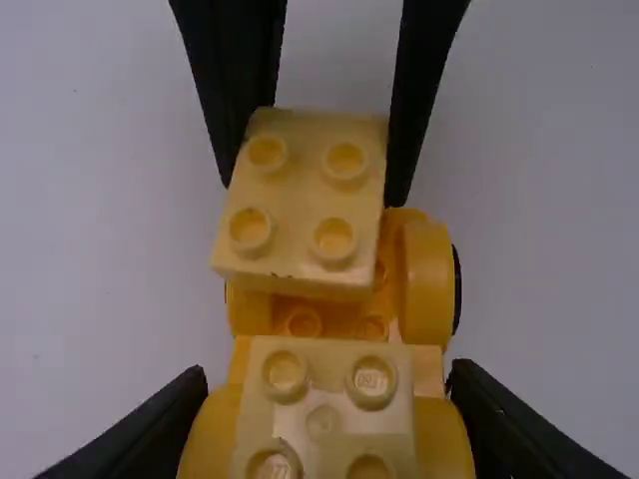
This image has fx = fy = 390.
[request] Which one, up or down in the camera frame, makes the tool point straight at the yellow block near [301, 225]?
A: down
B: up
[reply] B
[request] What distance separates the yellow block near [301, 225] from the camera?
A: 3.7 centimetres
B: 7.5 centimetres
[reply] B
